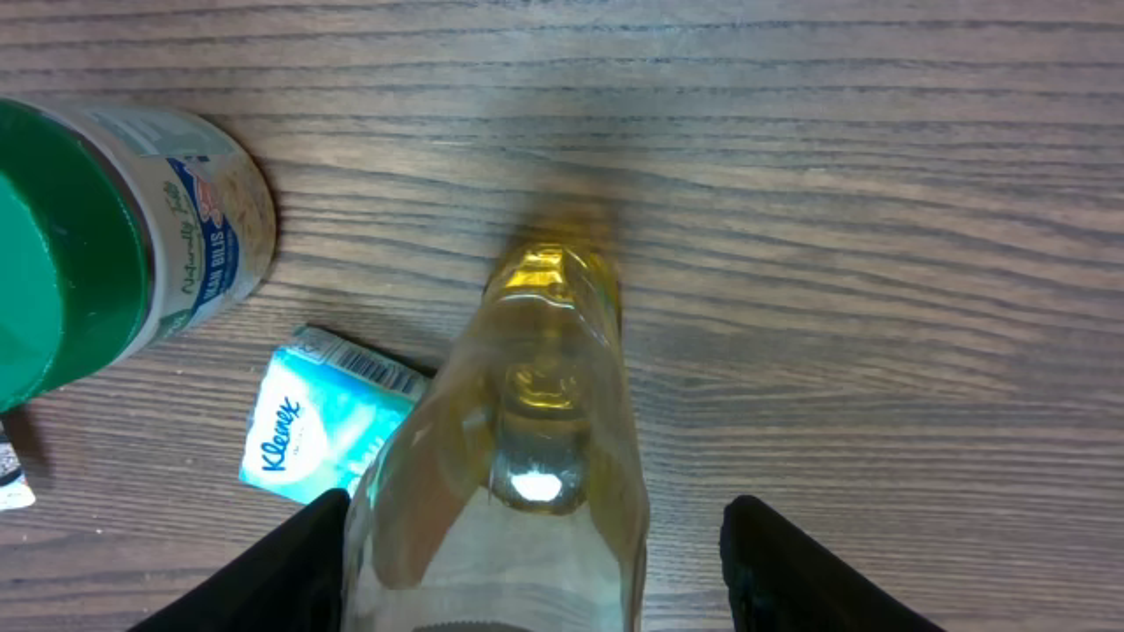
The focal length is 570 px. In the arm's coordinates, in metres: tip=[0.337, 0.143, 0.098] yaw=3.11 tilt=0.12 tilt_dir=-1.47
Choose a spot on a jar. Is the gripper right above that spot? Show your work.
Jar: pixel (137, 225)
Going straight down, the gripper lands at: (563, 322)
Offset right in the image ~ -0.095 m
Offset up in the image ~ 0.042 m
Image right, in the arm's axes = (cos(yaw), sin(yaw)) = (cos(3.11), sin(3.11)) = (-1.000, 0.032)
Image up, in the arm's axes = (-sin(yaw), cos(yaw)) = (-0.032, -1.000)
Move = offset right * image right + offset up * image up = -0.095 * (-1.000, 0.032) + 0.042 * (-0.032, -1.000) = (0.094, -0.045) m
Goal = tip + move = (0.337, 0.143) + (0.094, -0.045) = (0.431, 0.098) m
Length of the move = sqrt(0.094**2 + (-0.045)**2) = 0.104 m
Lined up (within 0.02 m)? 0.104 >= 0.02, so no
